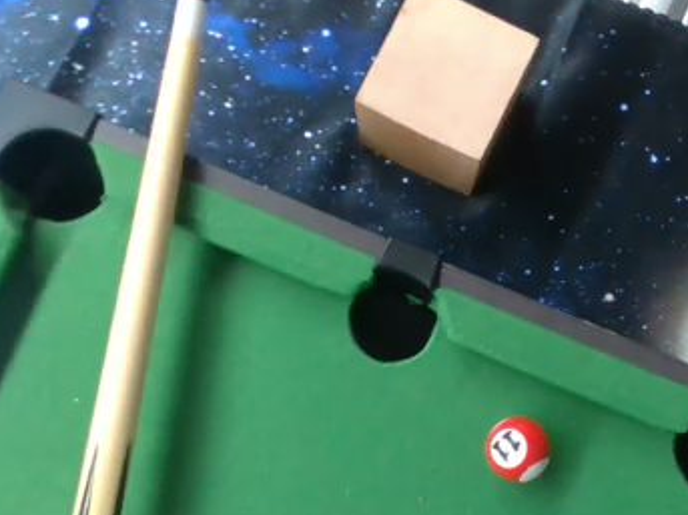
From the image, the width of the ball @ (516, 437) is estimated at 0.023 metres.
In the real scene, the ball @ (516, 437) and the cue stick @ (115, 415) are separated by 0.146 metres, point to point.
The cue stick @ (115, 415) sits 0.327 metres from the camera.
